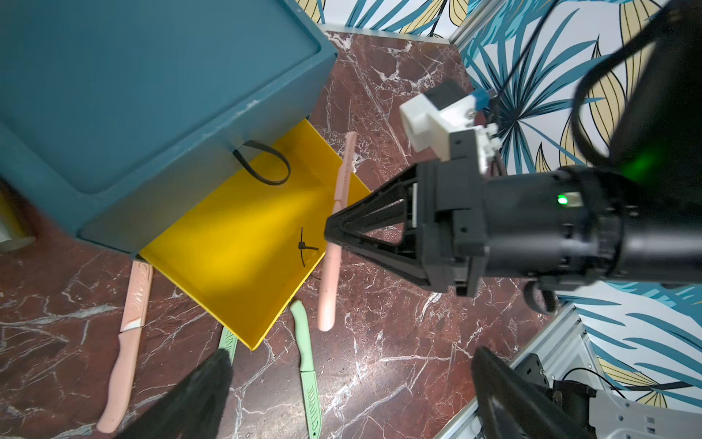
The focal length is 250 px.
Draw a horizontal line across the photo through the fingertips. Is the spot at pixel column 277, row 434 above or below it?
below
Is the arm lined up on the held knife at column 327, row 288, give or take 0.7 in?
no
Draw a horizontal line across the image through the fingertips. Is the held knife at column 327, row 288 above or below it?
above
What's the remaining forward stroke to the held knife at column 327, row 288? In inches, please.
2.9
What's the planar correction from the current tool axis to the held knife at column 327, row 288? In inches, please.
left 0.6, down 1.3
